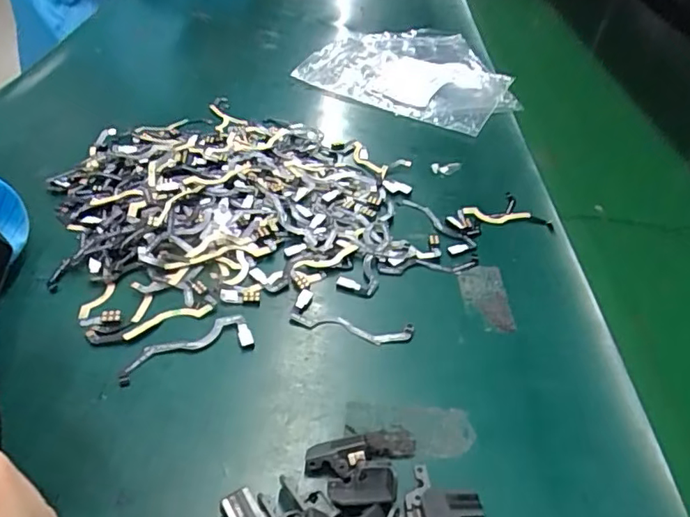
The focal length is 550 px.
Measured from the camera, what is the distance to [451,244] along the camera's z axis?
289 millimetres

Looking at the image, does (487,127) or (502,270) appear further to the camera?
(487,127)

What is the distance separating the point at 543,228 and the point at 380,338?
130 mm

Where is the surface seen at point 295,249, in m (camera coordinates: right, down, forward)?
(-0.024, -0.004, 0.273)

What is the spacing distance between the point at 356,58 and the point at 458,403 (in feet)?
1.114

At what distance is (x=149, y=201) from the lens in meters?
0.282

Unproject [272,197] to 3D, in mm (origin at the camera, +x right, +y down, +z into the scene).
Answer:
(-39, -33, 296)

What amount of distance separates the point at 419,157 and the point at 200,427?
0.735ft

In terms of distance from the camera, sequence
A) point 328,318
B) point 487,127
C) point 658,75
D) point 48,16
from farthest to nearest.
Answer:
1. point 658,75
2. point 48,16
3. point 487,127
4. point 328,318

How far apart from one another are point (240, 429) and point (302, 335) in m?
0.051

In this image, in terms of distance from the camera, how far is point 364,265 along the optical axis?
0.887 feet

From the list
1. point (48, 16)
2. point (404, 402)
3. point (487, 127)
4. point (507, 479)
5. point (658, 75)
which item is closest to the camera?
point (507, 479)

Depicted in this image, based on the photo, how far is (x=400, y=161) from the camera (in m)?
0.345

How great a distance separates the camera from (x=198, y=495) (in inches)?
7.09

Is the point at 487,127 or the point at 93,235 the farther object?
the point at 487,127

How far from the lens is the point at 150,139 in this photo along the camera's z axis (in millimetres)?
336

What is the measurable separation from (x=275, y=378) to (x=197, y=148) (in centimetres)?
17.4

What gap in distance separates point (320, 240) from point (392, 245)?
3.7 centimetres

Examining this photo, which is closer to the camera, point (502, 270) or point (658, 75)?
point (502, 270)

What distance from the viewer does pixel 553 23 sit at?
69.1 centimetres

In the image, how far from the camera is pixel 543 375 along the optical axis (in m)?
0.227

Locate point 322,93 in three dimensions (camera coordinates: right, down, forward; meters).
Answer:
(-0.017, -0.126, 0.419)

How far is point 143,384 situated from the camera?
210 mm
